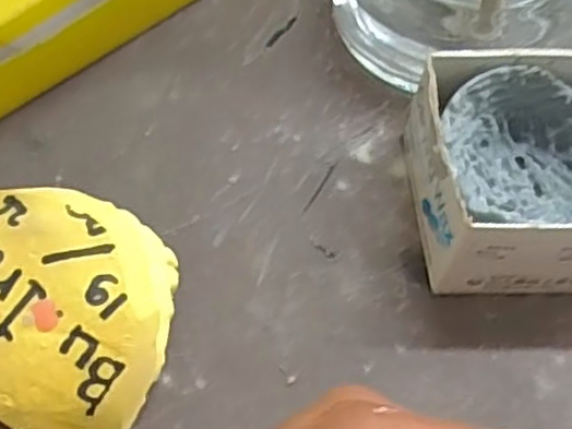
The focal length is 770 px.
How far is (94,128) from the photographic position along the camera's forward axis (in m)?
0.23

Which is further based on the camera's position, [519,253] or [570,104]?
[570,104]

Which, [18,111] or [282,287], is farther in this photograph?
[18,111]

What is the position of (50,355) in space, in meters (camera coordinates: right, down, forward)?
(-0.051, 0.030, 0.162)

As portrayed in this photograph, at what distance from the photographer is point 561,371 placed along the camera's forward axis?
20.0cm

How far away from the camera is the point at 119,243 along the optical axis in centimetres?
17.2

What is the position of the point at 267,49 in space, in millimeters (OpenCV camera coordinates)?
(-6, -53, 249)

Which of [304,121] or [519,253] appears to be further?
[304,121]

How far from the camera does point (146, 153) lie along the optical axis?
0.740 feet

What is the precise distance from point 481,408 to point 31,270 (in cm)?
11.3

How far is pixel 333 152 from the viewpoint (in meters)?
0.23

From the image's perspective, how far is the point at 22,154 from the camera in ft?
0.73

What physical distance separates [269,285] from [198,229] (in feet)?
0.08

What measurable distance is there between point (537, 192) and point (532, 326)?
0.117ft

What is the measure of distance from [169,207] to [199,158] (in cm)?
1.9

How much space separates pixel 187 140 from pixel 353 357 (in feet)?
0.27

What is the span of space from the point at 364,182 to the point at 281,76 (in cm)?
4.6

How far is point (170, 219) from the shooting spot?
214 millimetres

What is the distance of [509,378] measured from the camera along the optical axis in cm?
19.8

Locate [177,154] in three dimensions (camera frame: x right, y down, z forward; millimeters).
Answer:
(-32, -18, 226)

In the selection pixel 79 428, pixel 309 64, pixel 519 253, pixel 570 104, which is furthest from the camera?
pixel 309 64

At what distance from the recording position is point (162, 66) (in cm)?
24.4

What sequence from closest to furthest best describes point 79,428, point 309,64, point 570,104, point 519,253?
1. point 79,428
2. point 519,253
3. point 570,104
4. point 309,64
